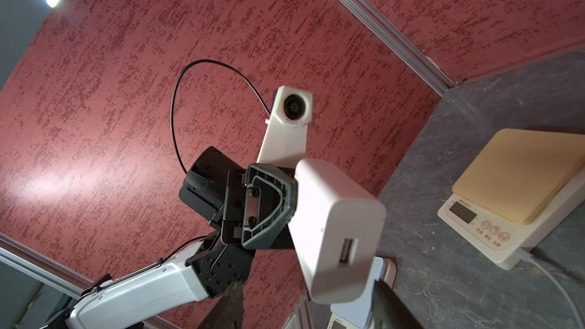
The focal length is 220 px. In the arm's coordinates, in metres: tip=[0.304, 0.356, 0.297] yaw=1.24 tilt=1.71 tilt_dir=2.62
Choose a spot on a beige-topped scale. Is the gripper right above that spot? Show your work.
Beige-topped scale: at (524, 185)
Going straight down, the gripper lands at: (309, 298)
Offset right in the image ≈ 0.158 m
Offset up in the image ≈ 0.196 m
Image right, in the arm's axes = (cos(yaw), sin(yaw)) = (cos(1.24), sin(1.24)) = (0.325, 0.946)
Image up, in the arm's axes = (-sin(yaw), cos(yaw)) = (-0.946, 0.325)
Move = offset right · image right + offset up · image up = 0.158 · (0.325, 0.946) + 0.196 · (-0.946, 0.325) = (-0.134, 0.213) m
Goal = tip + move = (0.304, 0.356) + (-0.134, 0.213) = (0.170, 0.569) m
Distance to move = √((-0.134)² + 0.213²) = 0.252 m
Lined up (within 0.02 m)? 0.252 ≥ 0.02, so no
